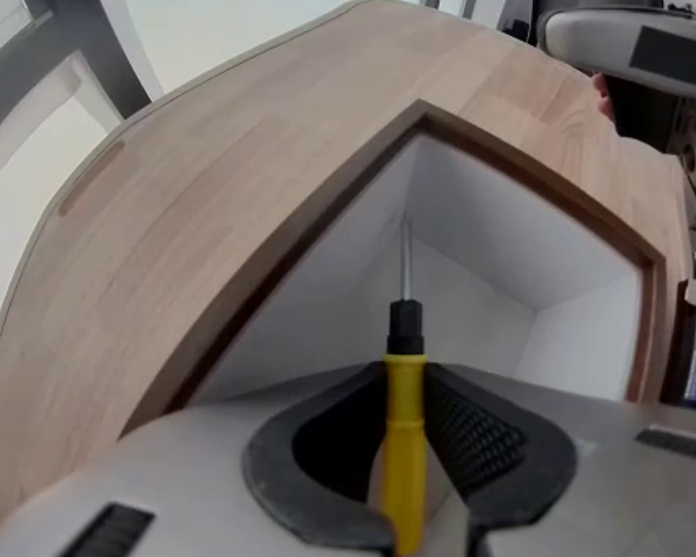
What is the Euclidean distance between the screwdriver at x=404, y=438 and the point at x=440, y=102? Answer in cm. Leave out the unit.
29.5
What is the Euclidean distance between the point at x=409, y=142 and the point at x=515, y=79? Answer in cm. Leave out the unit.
34.3
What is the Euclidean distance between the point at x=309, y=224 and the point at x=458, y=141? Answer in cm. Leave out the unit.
6.3
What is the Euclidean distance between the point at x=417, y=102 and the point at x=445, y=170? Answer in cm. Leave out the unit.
3.1
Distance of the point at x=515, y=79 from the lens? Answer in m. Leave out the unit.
0.229
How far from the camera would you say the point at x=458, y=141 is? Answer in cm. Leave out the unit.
7.7
